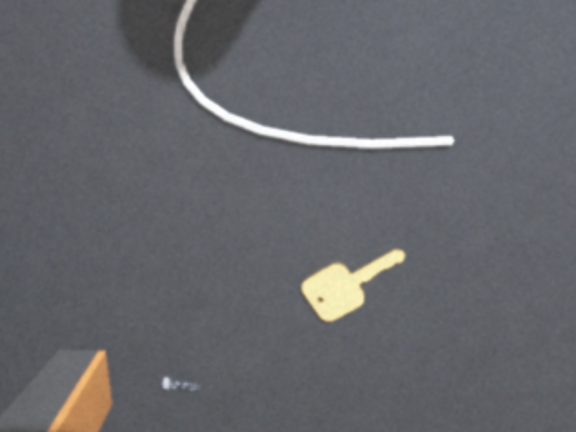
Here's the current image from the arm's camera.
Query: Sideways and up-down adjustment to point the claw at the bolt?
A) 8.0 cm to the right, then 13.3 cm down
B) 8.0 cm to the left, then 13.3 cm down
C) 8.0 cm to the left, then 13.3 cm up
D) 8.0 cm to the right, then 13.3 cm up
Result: B
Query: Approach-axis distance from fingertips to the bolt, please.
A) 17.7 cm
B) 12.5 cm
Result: A
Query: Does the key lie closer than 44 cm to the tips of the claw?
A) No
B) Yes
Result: B
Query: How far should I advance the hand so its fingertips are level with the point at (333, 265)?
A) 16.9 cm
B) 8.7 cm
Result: A
